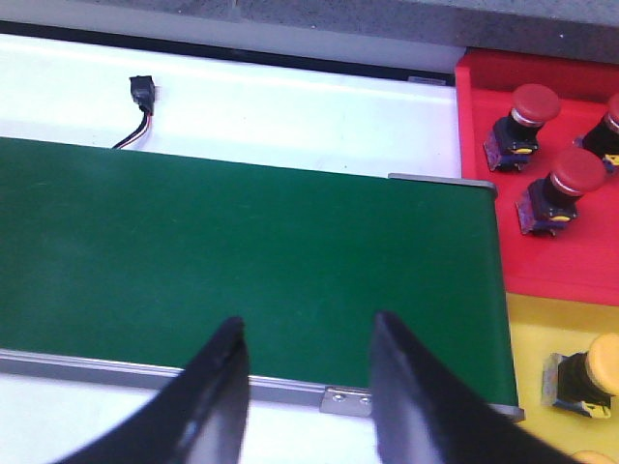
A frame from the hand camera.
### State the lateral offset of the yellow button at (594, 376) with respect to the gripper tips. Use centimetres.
right 16.2 cm

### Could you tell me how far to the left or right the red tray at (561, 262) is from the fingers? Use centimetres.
right 20.1 cm

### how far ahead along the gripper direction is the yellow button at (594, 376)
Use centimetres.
13.2 cm

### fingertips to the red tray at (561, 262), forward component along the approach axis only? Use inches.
10.0 in

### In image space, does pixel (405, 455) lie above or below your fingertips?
below

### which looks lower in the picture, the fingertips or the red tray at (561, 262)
the fingertips

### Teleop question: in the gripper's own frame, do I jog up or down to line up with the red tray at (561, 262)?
down

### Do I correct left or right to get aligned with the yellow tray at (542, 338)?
right

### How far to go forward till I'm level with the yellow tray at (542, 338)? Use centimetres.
20.7 cm

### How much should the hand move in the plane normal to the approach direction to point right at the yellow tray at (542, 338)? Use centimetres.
right 17.1 cm, down 13.6 cm

